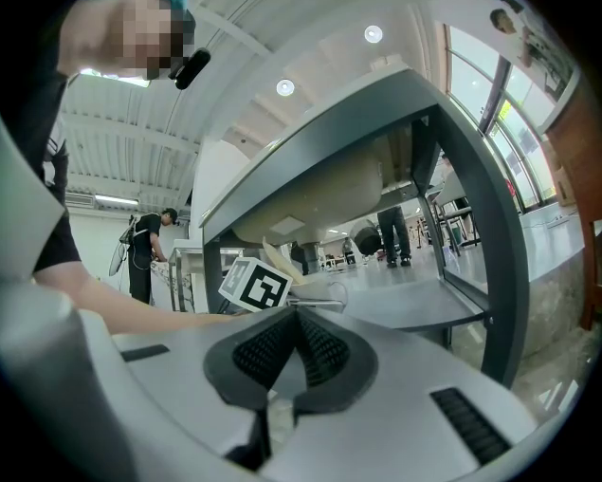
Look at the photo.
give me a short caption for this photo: fisheye gripper view of a table in a busy room
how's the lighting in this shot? it's bright, with daylight from the windows on the right and lights on the ceiling.
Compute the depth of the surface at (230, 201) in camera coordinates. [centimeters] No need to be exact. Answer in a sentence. The photo places the surface at (230, 201) at a depth of 32 centimeters.
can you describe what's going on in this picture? a gripper with dark, textured fingers points toward a table with a grey frame, and a card with a black and white square pattern sits just beyond it. someone with a blurred-out face leans in on the left with an arm reaching forward. other people are standing around in the big white room behind.
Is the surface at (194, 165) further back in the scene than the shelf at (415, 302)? yes
